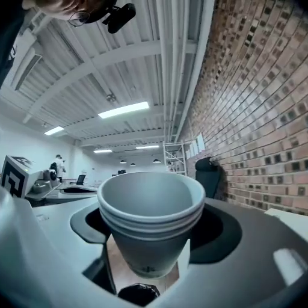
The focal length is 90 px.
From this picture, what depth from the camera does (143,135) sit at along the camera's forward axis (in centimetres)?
375.7

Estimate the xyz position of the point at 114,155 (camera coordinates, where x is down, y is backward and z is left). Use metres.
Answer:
(0.126, -4.824, 2.234)

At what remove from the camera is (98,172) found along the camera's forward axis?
466.5 cm

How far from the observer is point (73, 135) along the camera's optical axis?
3.37m

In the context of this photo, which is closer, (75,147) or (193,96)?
(193,96)

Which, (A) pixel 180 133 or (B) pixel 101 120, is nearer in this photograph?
(B) pixel 101 120

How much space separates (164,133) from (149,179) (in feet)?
10.80

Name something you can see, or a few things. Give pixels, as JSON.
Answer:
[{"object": "trash bin", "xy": [137, 296]}, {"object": "paper cups", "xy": [152, 222]}]

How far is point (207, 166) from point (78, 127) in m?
3.78

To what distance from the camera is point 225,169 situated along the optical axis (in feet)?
2.58

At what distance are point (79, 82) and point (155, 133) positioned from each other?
9.978 ft

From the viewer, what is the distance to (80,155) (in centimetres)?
398.6

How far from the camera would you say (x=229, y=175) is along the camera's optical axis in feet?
2.39

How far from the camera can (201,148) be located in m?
1.35

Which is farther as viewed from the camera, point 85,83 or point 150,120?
point 150,120

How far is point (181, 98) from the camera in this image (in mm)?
2093

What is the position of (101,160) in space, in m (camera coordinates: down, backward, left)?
(0.373, -4.710, 2.974)

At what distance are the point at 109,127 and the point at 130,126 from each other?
82.9cm
